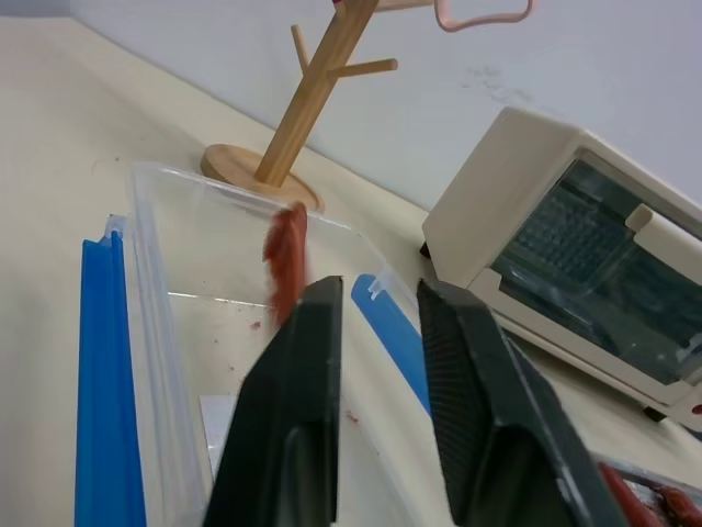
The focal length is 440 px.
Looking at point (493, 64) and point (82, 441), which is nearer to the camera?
point (82, 441)

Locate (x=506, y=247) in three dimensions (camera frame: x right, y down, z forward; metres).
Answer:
(0.139, -0.018, 0.375)

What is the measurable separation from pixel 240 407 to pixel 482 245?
35.6 cm

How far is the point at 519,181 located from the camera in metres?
0.383

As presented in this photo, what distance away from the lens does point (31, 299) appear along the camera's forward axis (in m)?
0.168

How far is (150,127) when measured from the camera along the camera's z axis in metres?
0.387

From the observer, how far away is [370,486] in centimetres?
18.2

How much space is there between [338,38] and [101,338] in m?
0.331

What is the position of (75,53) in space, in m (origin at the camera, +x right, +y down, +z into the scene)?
(-0.283, -0.226, 0.446)

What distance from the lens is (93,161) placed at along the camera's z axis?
11.35 inches

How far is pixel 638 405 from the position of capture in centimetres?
48.0

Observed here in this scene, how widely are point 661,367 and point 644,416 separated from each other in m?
0.090

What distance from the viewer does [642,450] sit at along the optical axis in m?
0.384

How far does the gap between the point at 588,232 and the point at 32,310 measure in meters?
0.384

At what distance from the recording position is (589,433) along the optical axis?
35.1 cm

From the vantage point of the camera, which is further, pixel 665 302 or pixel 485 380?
pixel 665 302

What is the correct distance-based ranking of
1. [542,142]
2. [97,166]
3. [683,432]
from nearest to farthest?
[97,166]
[542,142]
[683,432]

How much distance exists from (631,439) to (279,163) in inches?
16.20

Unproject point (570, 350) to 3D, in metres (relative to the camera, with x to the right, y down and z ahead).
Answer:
(0.208, 0.076, 0.397)

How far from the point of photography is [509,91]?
0.637m

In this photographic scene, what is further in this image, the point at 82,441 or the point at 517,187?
the point at 517,187

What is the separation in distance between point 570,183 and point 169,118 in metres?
0.374

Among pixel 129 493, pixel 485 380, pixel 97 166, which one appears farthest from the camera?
pixel 97 166
